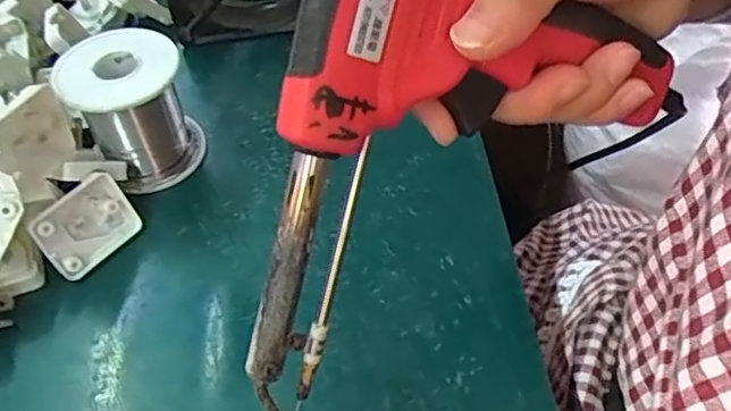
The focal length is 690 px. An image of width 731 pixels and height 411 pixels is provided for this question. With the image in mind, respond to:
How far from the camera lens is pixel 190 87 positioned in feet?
1.486

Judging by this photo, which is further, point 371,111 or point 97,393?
point 97,393

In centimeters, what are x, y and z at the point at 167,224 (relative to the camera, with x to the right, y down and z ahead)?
(-10.9, 1.0, 37.7)

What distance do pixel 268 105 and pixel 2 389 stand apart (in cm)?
21.8

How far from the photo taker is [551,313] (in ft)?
1.372

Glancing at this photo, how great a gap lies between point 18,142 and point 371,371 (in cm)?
20.2

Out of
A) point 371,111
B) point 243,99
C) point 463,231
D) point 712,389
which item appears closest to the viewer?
point 712,389

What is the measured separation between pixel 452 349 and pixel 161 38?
226 millimetres

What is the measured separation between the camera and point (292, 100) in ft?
0.759

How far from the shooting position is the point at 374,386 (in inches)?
12.17

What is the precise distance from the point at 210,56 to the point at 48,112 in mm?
155

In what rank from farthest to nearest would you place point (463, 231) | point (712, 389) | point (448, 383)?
point (463, 231), point (448, 383), point (712, 389)

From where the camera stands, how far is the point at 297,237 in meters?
0.242

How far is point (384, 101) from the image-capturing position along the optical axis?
23.5 cm

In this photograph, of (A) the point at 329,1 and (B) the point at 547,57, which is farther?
(B) the point at 547,57

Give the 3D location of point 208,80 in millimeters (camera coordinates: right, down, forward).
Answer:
(-105, -84, 459)

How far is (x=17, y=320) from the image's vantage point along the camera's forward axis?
0.336 m

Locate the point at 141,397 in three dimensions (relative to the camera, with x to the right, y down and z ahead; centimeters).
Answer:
(-10.1, 8.7, 31.0)

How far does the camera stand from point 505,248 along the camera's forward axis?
35.3 cm

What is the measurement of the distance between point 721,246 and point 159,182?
11.56 inches

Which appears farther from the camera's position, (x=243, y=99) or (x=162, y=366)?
(x=243, y=99)

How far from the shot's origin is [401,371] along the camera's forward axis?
31.3 centimetres

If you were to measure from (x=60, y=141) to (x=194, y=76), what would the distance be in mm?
126
